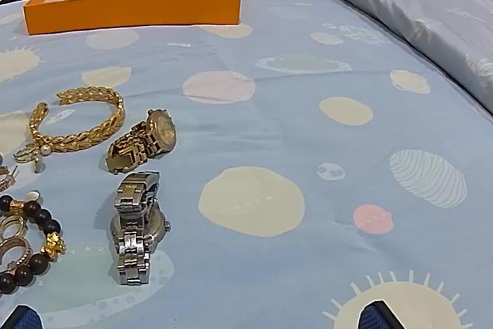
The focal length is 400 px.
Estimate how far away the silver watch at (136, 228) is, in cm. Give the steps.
Real size: about 2.5 cm
Opposite edges: (111, 232), (169, 223)
Apparent size = sqrt((169 - 111)^2 + (232 - 223)^2) = 59 px
Depth = focal length * real size / apparent size = 400 * 2.5 / 59 = 16.9 cm
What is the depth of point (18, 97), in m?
0.254
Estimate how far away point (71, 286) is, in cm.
15.0
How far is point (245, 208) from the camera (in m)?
0.180
